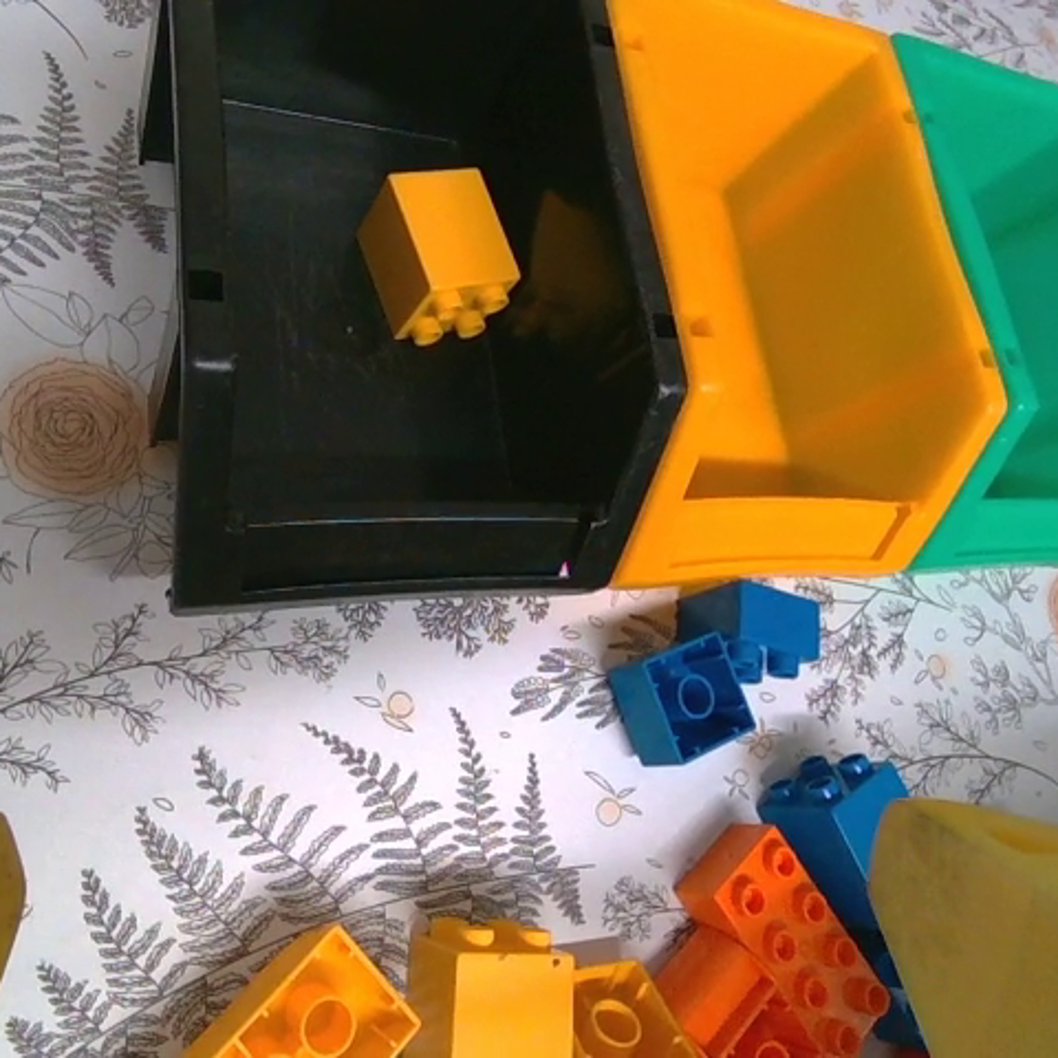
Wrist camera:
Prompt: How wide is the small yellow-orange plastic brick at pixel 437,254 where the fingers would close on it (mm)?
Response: 42

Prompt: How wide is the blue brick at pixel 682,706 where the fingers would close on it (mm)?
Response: 38

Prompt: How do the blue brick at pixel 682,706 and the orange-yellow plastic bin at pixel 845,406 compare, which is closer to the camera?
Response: blue brick

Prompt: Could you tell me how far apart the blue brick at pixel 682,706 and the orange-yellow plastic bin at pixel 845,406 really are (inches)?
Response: 5.1

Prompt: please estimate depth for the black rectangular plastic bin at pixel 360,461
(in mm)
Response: 256

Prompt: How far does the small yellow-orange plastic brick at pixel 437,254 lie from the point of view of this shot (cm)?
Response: 24.9

